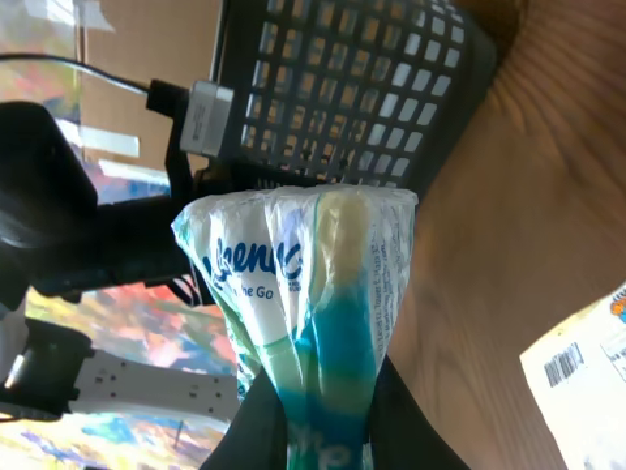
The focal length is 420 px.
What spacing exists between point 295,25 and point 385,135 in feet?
0.50

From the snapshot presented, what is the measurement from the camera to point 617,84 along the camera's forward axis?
27.7 centimetres

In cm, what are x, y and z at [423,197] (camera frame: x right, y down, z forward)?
(14.2, -4.8, 54.6)

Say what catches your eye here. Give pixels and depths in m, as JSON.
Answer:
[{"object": "packet", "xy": [304, 287], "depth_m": 0.072}]

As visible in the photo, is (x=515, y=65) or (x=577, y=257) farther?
(x=515, y=65)

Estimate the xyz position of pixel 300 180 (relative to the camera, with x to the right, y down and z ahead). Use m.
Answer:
(-0.010, -0.044, 0.343)

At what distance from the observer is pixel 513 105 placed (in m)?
0.39

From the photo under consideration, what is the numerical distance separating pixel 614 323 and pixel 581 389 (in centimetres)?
3.5

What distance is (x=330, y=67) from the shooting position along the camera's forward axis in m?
0.41

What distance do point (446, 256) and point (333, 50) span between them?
24.0 cm

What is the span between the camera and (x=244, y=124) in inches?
17.81

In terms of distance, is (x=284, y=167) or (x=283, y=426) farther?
(x=284, y=167)

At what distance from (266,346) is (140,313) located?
129.2 cm

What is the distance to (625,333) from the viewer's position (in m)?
0.19

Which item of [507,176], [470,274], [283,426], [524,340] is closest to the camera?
[283,426]

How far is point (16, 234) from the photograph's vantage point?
9.15 inches

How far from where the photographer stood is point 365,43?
1.318 feet

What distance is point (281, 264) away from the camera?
74mm
